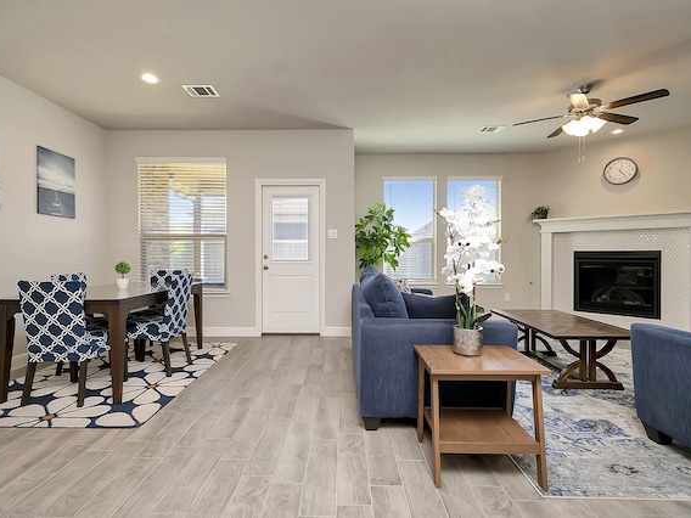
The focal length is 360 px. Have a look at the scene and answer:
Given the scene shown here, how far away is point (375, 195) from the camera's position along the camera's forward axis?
596 centimetres

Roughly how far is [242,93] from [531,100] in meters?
3.01

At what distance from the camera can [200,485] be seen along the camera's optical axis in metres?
1.64

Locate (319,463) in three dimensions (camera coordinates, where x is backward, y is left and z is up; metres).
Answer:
(-1.83, 0.14, -1.05)

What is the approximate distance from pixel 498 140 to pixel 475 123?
90 cm

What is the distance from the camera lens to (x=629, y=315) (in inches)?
198

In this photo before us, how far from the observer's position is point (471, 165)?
5.95 metres

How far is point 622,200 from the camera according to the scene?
206 inches

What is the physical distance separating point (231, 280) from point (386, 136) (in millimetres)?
2887

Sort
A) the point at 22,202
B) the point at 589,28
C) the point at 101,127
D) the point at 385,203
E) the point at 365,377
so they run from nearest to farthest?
1. the point at 365,377
2. the point at 589,28
3. the point at 22,202
4. the point at 101,127
5. the point at 385,203

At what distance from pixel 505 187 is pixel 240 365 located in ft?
16.3

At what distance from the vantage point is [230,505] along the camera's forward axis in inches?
59.7

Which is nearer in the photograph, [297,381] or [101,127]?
[297,381]

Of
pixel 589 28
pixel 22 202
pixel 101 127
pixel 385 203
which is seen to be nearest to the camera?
pixel 589 28

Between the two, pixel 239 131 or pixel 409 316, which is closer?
pixel 409 316

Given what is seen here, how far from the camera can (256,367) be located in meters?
3.37

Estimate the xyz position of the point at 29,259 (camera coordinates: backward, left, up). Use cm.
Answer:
(-345, 314, -1)

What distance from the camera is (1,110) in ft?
10.5

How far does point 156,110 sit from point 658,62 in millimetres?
4845

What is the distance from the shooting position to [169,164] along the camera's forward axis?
469 centimetres

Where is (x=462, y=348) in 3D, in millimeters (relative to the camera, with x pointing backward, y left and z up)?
(-1903, -619, -474)

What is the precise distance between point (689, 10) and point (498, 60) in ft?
3.79
